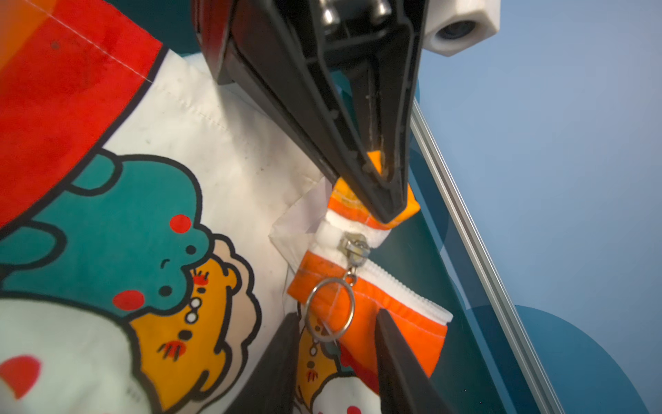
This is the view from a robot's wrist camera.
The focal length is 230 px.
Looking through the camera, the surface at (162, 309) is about 9.8 centimeters away.
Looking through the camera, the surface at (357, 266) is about 9.4 centimeters away.
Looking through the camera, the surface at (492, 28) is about 10.3 centimeters away.
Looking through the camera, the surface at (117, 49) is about 11.4 centimeters away.
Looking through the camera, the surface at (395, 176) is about 9.3 centimeters away.
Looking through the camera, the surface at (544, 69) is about 40.6 centimeters away.
